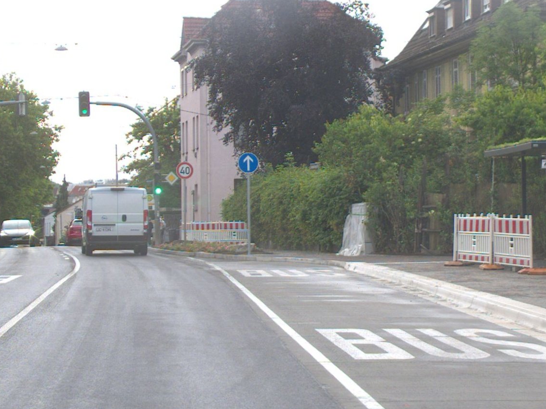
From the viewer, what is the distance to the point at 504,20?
5782cm

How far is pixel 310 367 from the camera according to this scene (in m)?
15.5

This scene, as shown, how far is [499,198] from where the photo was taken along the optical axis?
135ft

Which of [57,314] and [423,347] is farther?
[57,314]

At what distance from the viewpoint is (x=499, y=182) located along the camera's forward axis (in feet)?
135

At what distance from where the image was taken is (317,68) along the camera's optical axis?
65840 mm

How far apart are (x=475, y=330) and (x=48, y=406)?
838 cm

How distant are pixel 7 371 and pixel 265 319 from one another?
712 centimetres

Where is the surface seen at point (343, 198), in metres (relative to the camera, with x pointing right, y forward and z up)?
(2.06, 48.18, 0.19)

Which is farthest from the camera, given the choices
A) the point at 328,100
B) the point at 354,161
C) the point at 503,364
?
the point at 328,100

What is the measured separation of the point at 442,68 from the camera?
218 feet

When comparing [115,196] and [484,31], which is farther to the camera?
[484,31]

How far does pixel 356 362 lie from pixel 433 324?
5.17 metres

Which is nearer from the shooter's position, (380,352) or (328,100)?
(380,352)

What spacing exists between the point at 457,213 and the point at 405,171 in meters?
3.14

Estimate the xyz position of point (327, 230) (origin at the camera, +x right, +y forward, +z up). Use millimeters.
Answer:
(1672, 50652, -808)

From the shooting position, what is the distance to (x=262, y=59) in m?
67.7

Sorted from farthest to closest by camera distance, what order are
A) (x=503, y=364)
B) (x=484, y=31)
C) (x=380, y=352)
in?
(x=484, y=31), (x=380, y=352), (x=503, y=364)

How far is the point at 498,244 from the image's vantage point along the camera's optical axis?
110 feet

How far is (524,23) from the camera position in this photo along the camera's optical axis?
47847 millimetres

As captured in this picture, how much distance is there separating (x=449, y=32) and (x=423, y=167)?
21.8 m

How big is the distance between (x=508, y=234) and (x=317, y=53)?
3480cm

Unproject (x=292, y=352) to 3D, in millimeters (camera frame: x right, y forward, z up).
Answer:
(197, 17144, -1528)
